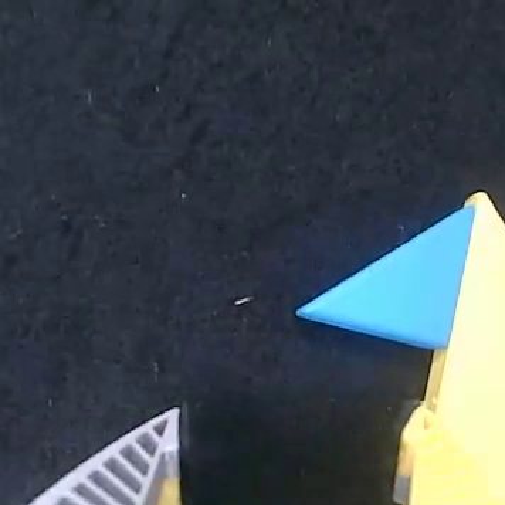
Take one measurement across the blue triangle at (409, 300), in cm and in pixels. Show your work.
Actual size ≈ 2.4 cm
Opposite edges: (383, 257), (439, 348)
Size in pixels = √((439 − 383)² + (348 − 257)²) = 107 px
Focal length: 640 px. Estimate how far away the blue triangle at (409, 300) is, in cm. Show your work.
Distance = focal length × actual size / size in pixels = 640 × 2.4 / 107 = 14.4 cm
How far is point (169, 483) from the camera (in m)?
0.114
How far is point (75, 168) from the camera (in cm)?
14.2
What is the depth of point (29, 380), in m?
0.138
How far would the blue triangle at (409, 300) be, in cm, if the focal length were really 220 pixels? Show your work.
Distance = focal length × actual size / size in pixels = 220 × 2.4 / 107 = 4.9 cm
